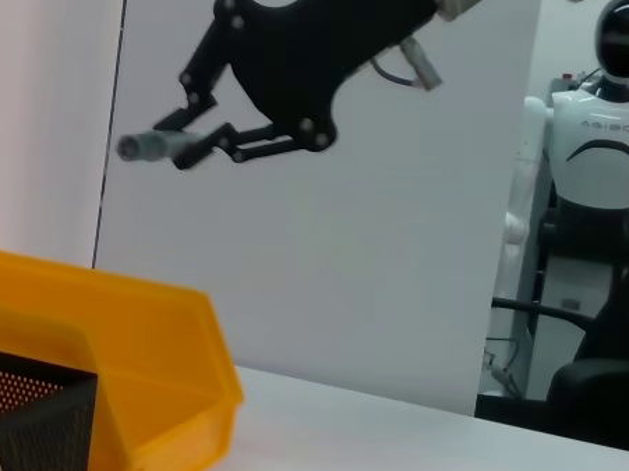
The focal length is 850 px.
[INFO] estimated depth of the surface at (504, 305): 1966 mm
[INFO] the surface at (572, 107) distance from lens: 2192 mm
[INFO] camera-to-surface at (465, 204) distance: 779 mm
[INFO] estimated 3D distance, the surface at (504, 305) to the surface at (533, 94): 784 mm
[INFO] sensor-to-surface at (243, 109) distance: 805 mm
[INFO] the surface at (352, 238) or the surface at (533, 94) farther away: the surface at (533, 94)
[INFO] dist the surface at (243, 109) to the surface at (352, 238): 161 mm
